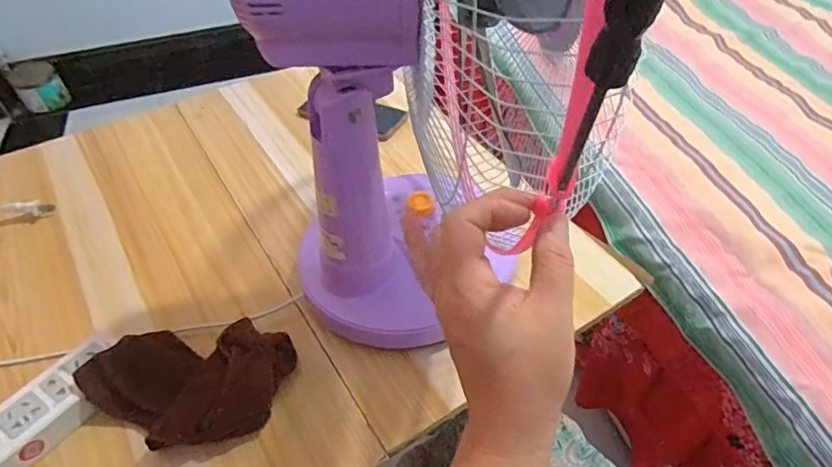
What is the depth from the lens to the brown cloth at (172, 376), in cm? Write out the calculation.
Edge pixels: (80, 391), (298, 358)
True size parallel to the image plane ≈ 20.3 cm
Apparent size = sqrt((298 - 80)^2 + (391 - 358)^2) = 220 px
Focal length ≈ 530 px
Distance from the camera = focal length * true size / apparent size = 530 * 20.3 / 220 = 48.9 cm
